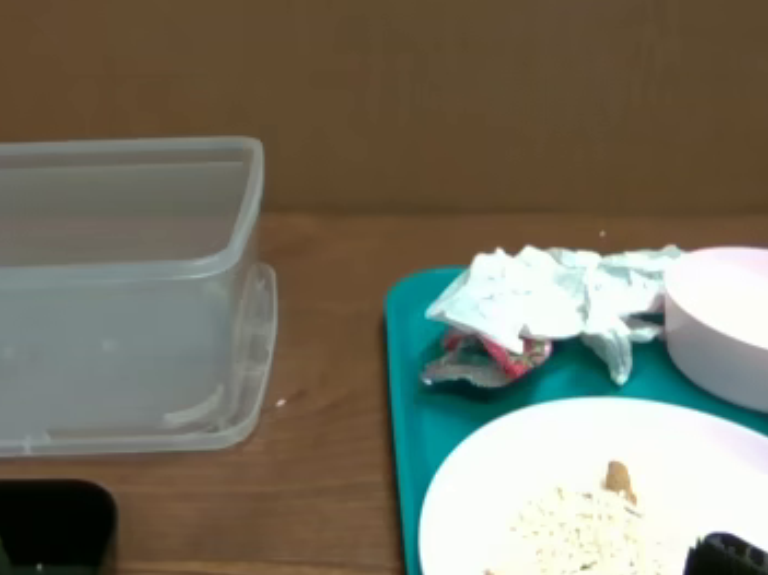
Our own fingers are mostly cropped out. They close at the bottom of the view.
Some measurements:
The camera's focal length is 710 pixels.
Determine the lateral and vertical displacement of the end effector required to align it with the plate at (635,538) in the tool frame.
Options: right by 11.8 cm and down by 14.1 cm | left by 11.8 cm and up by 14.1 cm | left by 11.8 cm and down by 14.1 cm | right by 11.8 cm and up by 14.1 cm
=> right by 11.8 cm and down by 14.1 cm
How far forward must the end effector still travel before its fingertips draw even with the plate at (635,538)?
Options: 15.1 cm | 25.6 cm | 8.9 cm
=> 15.1 cm
